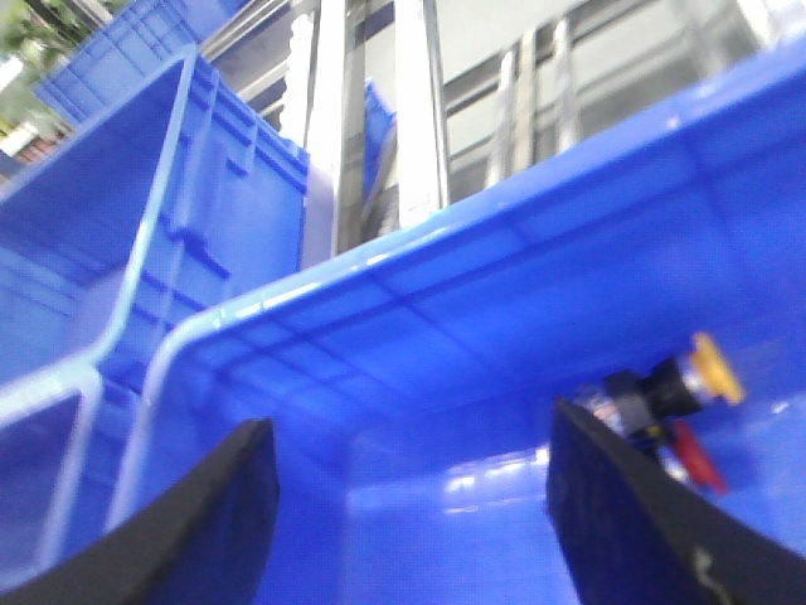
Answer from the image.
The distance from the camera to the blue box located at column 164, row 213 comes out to 44.3 centimetres.
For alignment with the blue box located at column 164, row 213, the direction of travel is left.
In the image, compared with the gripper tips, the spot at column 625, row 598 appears lower.
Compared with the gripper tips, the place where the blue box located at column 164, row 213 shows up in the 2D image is higher.
